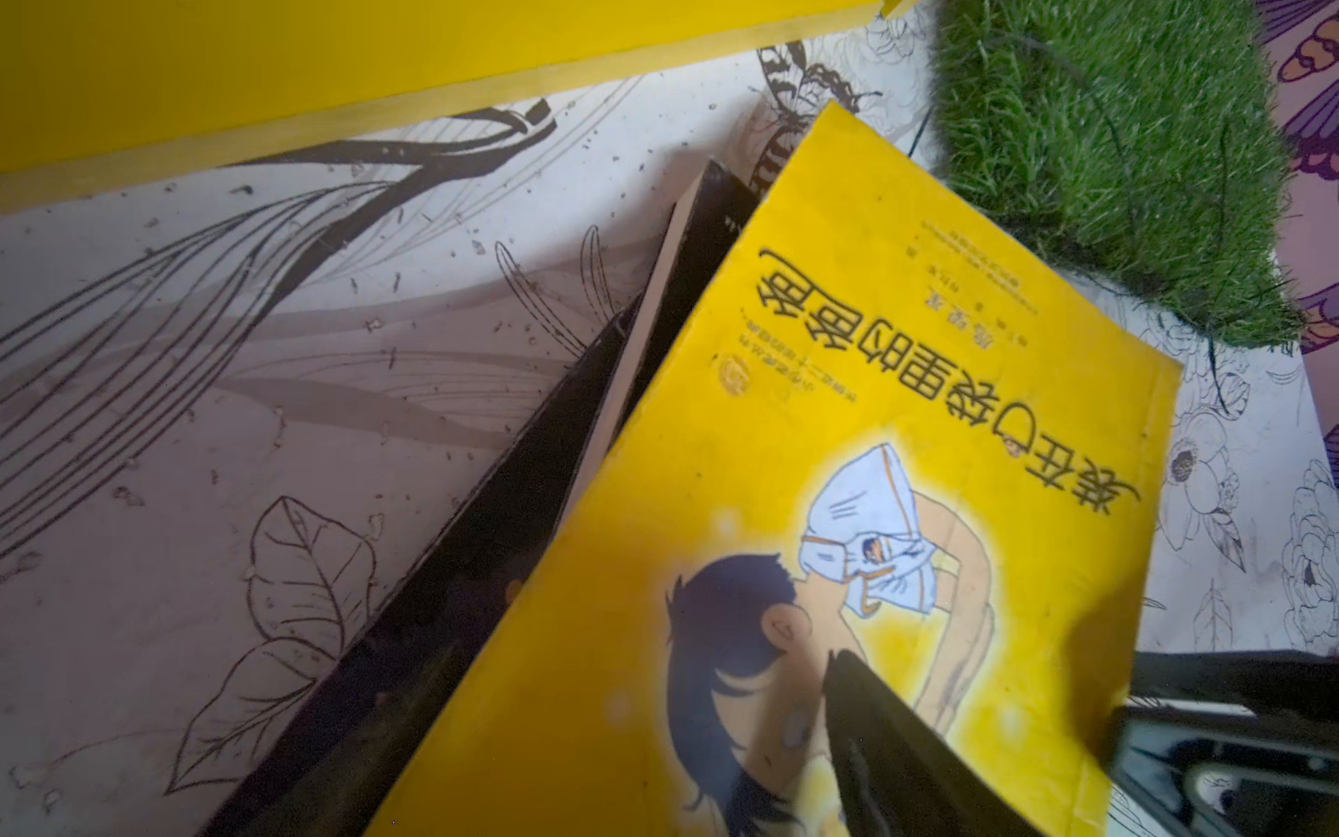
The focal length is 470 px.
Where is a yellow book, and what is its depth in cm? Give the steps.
Pixel: (881, 475)
Edges: (601, 469), (1108, 788)
Apparent size = √((1108 - 601)² + (788 - 469)²) = 599 px
True size ≈ 13.9 cm
Distance = focal length · true size / apparent size = 470 · 13.9 / 599 = 10.9 cm
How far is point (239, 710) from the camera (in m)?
0.115
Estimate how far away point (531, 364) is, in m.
0.143
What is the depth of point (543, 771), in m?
0.081
